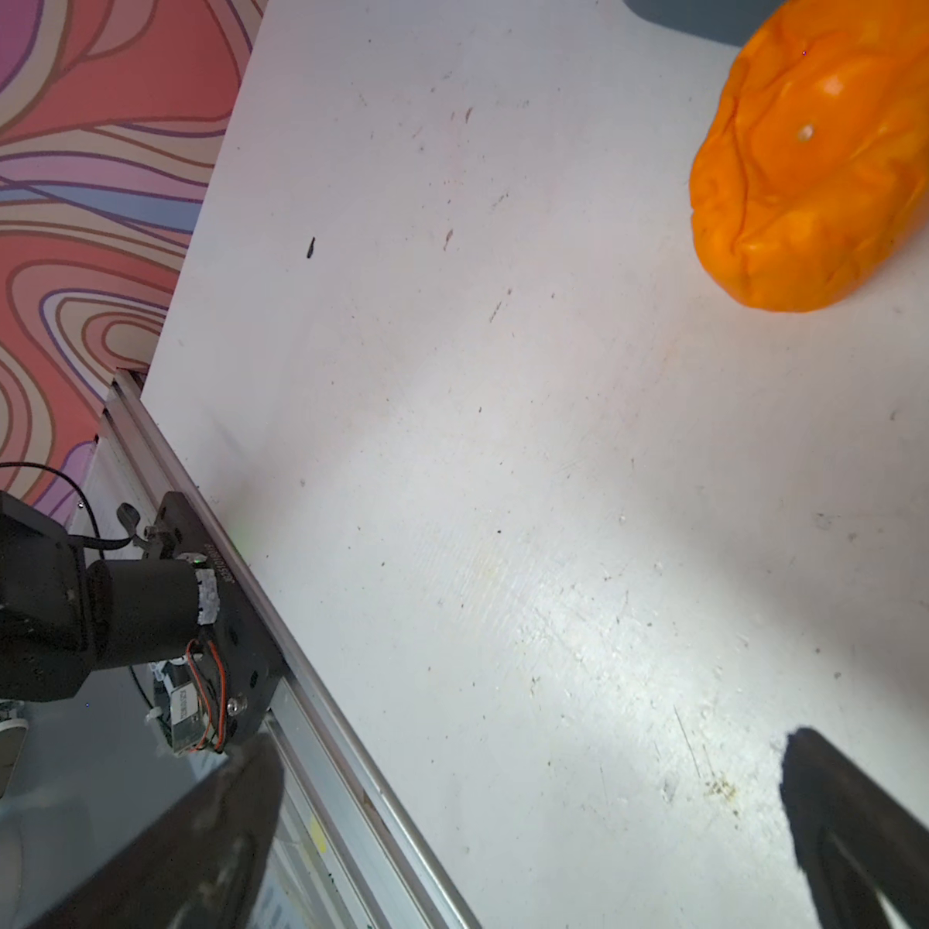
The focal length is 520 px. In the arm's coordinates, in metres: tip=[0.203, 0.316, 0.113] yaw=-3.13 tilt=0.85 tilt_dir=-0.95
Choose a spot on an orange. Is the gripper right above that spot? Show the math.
Orange: pixel (828, 152)
Spot straight below the gripper: (701, 676)
Error right in the picture ~ 0.055 m
Error up in the picture ~ 0.132 m
Picture right, in the arm's axes = (cos(yaw), sin(yaw)) = (cos(-3.13), sin(-3.13)) = (-1.000, -0.012)
Picture up, in the arm's axes = (-sin(yaw), cos(yaw)) = (0.012, -1.000)
Move = error right * picture right + error up * picture up = 0.055 * (-1.000, -0.012) + 0.132 * (0.012, -1.000) = (-0.053, -0.133) m
Goal = tip + move = (0.203, 0.316) + (-0.053, -0.133) = (0.150, 0.183) m
Length of the move = sqrt((-0.053)**2 + (-0.133)**2) = 0.143 m
Lined up (within 0.02 m)? 0.143 >= 0.02, so no
